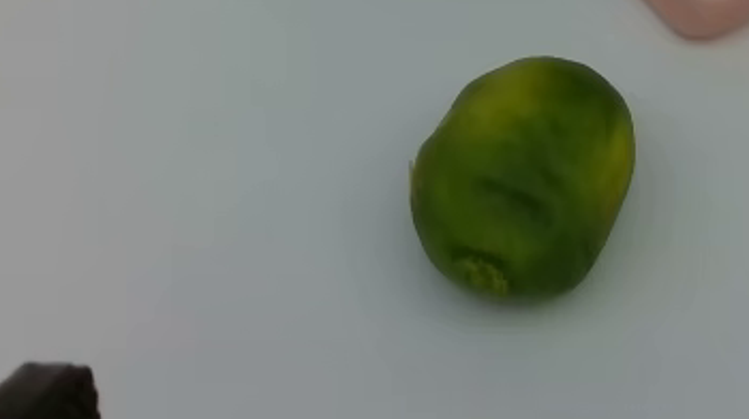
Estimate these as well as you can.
The green fruit at <521, 174> is how far from the camera?
I'd say 358 millimetres.
Is the closest approach of the TCP's axis to the green fruit at <521, 174> within 38 millimetres? Yes or no?
no
